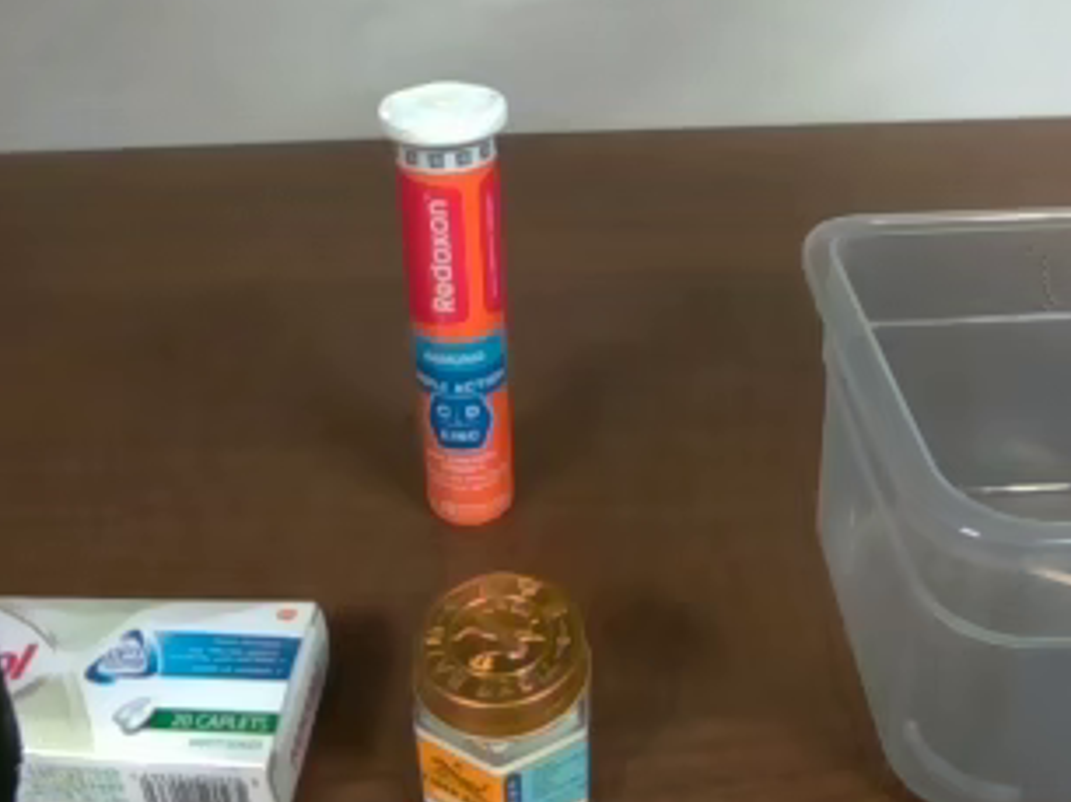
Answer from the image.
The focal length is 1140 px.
Before I pick it up, is the gold embossed lid wider than 2 cm? (yes/no) Yes.
What distance separates the gold embossed lid from the camera in cm? Just the number. 24.5
What's the z-distance of the container near <442, 117> from the camera in cm? Just the number. 29.0
